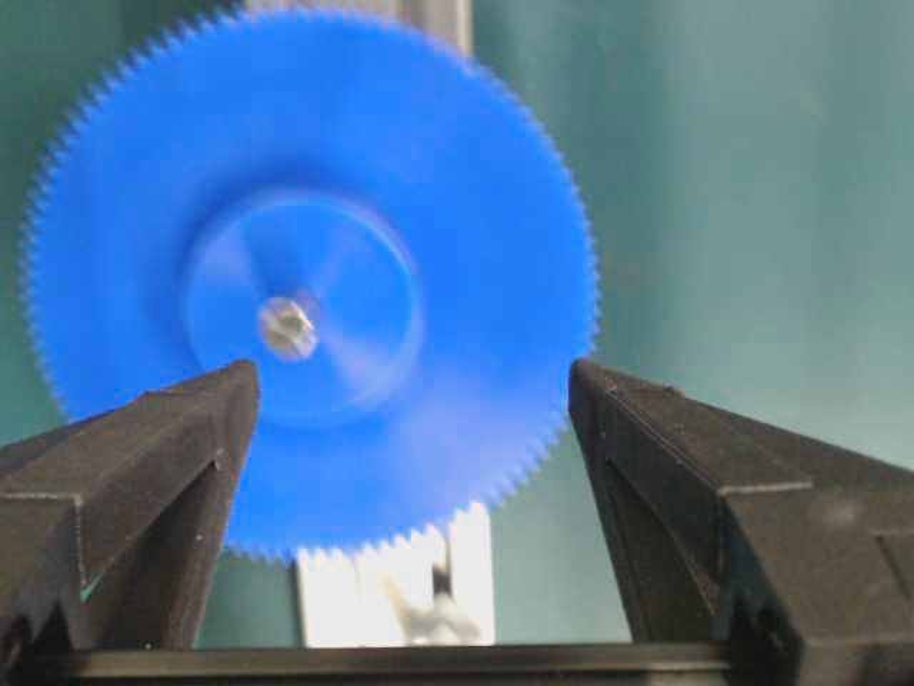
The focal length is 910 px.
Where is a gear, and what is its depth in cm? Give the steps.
Pixel: (430, 273)
Opposite edges: (95, 100), (546, 455)
Apparent size = √((546 - 95)² + (455 - 100)²) = 574 px
True size ≈ 15.5 cm
Depth = focal length × true size / apparent size = 910 × 15.5 / 574 = 24.6 cm
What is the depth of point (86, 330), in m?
0.252
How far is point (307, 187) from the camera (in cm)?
23.8
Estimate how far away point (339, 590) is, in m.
0.297
